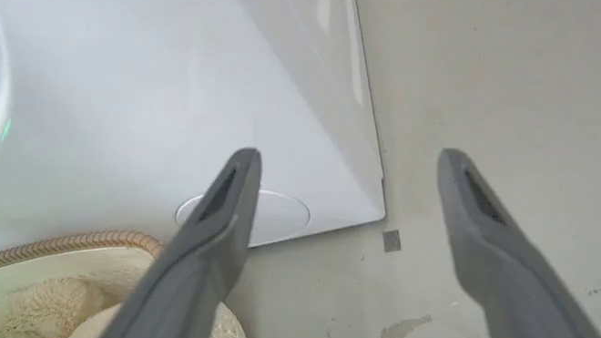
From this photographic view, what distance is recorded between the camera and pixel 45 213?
0.373 metres

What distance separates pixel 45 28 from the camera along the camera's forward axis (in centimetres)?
21.5

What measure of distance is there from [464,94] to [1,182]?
43.2cm

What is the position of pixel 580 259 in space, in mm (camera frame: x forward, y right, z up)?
(358, 232, -76)

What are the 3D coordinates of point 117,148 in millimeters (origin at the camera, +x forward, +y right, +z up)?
(299, -119, 14)

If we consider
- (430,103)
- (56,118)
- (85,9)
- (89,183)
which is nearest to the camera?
(85,9)

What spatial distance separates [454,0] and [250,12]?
1.429 ft

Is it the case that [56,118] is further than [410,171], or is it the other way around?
[410,171]

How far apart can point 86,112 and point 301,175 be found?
14.7cm

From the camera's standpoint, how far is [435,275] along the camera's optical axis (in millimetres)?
401

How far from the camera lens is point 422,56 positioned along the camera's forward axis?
0.532 metres

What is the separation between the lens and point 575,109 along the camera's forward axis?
1.374ft

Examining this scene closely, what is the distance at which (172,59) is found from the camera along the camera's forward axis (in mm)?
234

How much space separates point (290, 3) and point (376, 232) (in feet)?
0.824

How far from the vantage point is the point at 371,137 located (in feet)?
1.485

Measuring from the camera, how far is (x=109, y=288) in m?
0.428

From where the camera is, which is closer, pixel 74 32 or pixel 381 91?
pixel 74 32

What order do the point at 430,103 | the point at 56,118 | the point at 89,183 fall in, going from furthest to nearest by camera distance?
1. the point at 430,103
2. the point at 89,183
3. the point at 56,118

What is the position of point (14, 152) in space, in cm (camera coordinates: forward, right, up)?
(30.0, -18.5, 1.1)

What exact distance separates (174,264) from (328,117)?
22.0 centimetres

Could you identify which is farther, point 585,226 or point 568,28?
point 568,28

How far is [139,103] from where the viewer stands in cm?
26.2

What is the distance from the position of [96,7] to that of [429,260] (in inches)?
13.15
